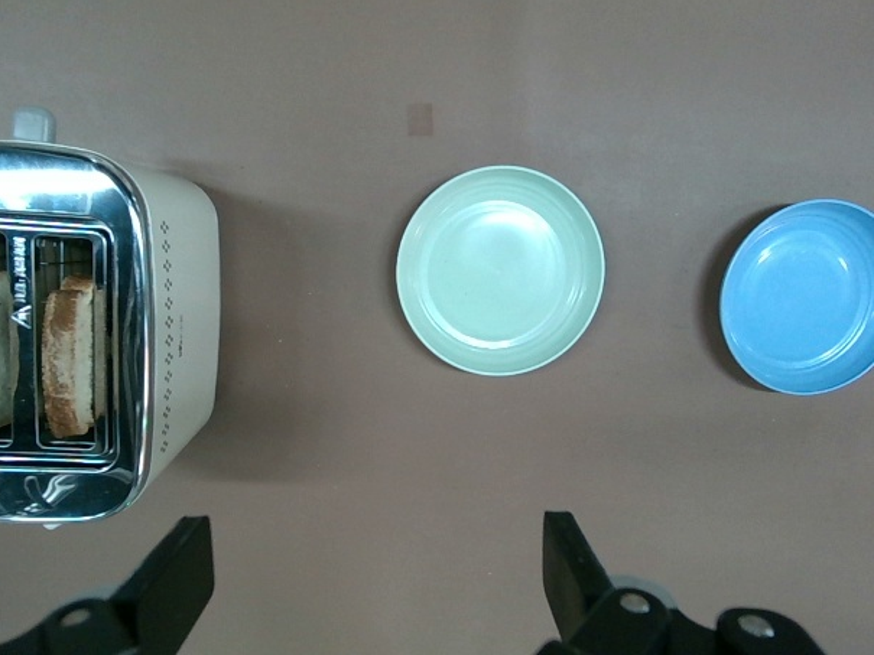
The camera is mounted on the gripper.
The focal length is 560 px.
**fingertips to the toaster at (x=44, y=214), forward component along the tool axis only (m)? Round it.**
0.19 metres

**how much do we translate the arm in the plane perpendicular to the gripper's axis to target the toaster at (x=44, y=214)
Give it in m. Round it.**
0.22 metres to the left and 0.11 metres up

